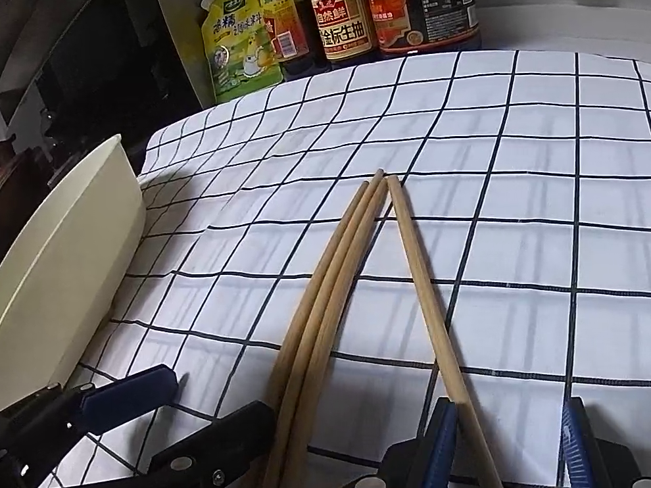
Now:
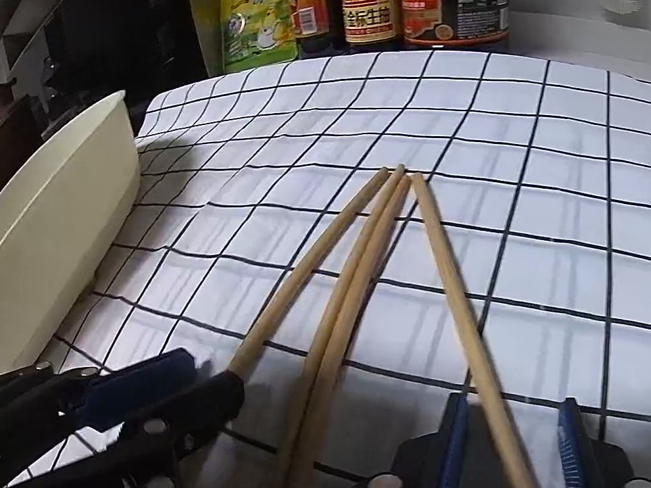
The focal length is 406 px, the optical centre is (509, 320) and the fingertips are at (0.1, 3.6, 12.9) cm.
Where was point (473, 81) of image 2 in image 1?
[445, 81]
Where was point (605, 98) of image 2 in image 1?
[574, 80]
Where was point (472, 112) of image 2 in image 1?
[445, 110]
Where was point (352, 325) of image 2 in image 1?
[338, 321]
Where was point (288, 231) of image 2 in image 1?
[279, 243]
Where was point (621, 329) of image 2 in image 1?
[589, 298]
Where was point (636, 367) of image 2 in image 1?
[605, 334]
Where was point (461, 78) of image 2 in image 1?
[434, 80]
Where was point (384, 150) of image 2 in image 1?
[364, 157]
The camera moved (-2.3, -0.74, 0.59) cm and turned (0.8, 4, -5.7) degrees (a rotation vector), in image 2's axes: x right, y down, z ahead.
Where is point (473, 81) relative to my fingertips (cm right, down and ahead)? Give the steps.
Match in image 1: (445, 81)
Lens distortion: large, but it mostly cancels out here
With the camera's turn undone = (445, 81) rotated by (-0.8, -4, 5.7) degrees = (440, 79)
Shift in x = 440 - 473 = -33 px
Pixels from centre = 440 - 509 = -69 px
Depth = (focal length * move right - pixels from centre * move ahead) / shift = (406 * (-2.3) - (-69) * 0.59) / (-33) = (-933.8 - (-40.71)) / (-33) = -893.09 / (-33) = 27.1 cm
Right of the camera ≈ -2.8 cm
Down from the camera ≈ -18.3 cm
From the fingertips = (right, down, depth) - fingertips = (-2.8, -18.3, 27.1) - (0.1, 3.6, 12.9) = (-2.9, -21.9, 14.2) cm
Between the fingers? no
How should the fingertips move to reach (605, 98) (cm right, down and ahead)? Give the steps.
Match in image 1: (574, 80)
Lens distortion: large, but it mostly cancels out here
With the camera's turn undone = (574, 80) rotated by (-0.8, -4, 5.7) degrees = (568, 96)
Shift in x = 568 - 605 = -37 px
Pixels from centre = 568 - 509 = 59 px
Depth = (focal length * move right - pixels from centre * move ahead) / shift = (406 * (-2.3) - 59 * 0.59) / (-37) = (-933.8 - 34.81) / (-37) = -968.61 / (-37) = 26.2 cm
Right of the camera ≈ 7.0 cm
Down from the camera ≈ -16.4 cm
From the fingertips = (right, down, depth) - fingertips = (7.0, -16.4, 26.2) - (0.1, 3.6, 12.9) = (6.9, -20.0, 13.3) cm
Between the fingers? no
